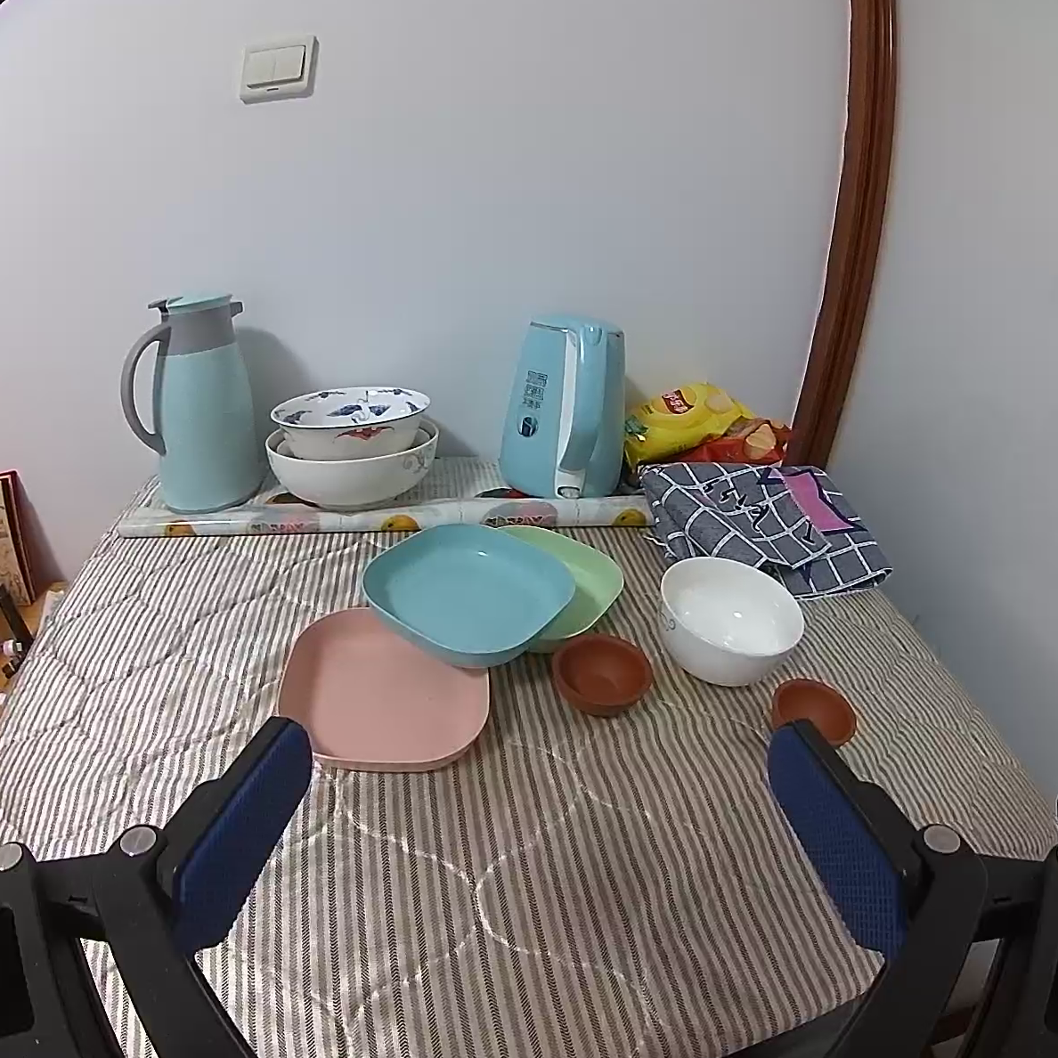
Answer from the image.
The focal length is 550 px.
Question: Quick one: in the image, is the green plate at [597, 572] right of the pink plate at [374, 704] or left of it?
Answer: Right

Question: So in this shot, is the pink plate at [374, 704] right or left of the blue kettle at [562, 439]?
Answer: Left

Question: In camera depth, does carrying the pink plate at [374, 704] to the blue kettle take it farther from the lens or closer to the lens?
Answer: Farther

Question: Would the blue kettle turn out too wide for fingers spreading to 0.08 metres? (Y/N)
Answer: Y

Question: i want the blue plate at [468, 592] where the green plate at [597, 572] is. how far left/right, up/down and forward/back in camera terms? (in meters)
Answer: Right by 0.107 metres; up by 0.015 metres; forward by 0.072 metres

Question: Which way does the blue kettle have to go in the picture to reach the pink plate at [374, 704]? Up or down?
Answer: Down

